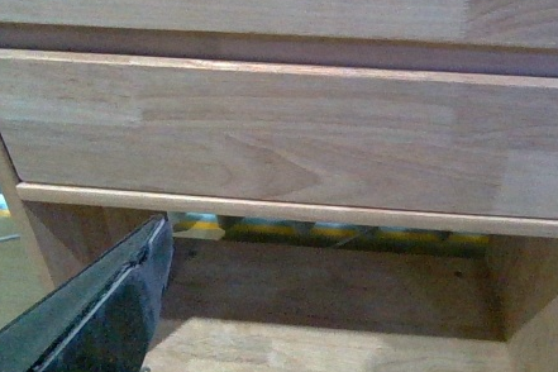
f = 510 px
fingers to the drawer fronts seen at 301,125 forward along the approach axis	279 mm
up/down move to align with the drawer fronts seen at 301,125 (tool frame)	130 mm down
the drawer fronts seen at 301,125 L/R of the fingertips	left
